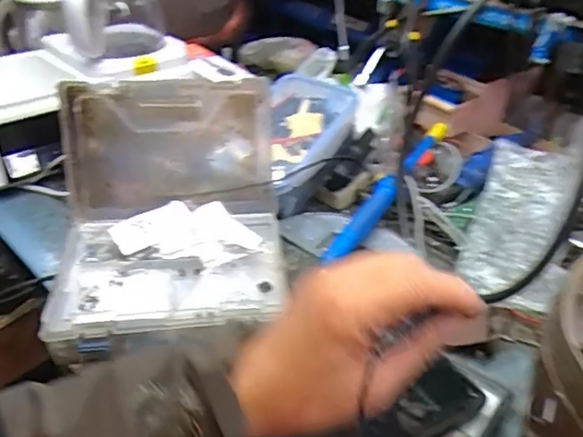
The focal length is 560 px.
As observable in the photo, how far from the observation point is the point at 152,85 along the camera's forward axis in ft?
2.071

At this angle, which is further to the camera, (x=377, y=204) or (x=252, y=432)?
(x=377, y=204)

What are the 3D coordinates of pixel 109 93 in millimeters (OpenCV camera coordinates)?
(-198, -136, 612)

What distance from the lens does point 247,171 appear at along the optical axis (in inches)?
26.90

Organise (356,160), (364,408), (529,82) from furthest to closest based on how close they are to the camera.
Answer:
(529,82) → (356,160) → (364,408)

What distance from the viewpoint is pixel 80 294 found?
547 mm

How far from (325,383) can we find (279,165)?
471mm

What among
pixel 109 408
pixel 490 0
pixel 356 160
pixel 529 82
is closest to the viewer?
pixel 109 408

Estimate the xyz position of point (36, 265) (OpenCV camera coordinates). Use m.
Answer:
(-0.307, 0.057, 0.681)

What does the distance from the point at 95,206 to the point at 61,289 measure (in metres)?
0.134

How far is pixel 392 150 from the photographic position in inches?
33.74

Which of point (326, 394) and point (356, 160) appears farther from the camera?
point (356, 160)

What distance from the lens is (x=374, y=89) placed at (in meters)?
0.855

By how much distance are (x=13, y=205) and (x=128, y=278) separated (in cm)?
28.3

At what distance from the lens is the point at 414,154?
0.817 m

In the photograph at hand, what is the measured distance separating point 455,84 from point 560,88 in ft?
0.608

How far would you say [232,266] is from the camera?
589 millimetres

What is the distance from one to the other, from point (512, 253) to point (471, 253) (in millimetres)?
46

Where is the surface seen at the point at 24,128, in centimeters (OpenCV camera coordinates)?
(-34.7, -11.7, 73.5)

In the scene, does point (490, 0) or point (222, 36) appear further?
point (222, 36)

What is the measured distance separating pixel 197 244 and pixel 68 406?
253 mm

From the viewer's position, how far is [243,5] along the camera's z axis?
0.929 metres

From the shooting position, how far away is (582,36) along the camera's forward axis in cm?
64.3
